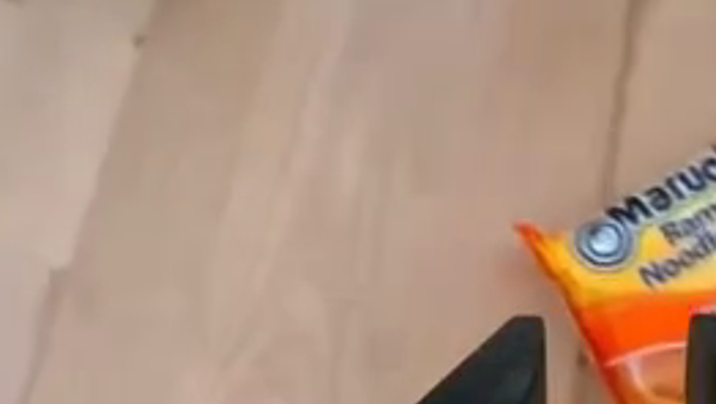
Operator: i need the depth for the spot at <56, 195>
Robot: 34.9 cm
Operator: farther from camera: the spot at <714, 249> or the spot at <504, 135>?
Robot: the spot at <504, 135>
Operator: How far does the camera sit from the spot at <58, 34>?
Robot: 36.9 cm
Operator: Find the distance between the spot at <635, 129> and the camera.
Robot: 34.7 cm
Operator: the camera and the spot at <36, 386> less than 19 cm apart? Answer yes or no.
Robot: no
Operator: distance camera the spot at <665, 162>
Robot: 34.2 cm
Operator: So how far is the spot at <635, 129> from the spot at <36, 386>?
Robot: 23.9 cm
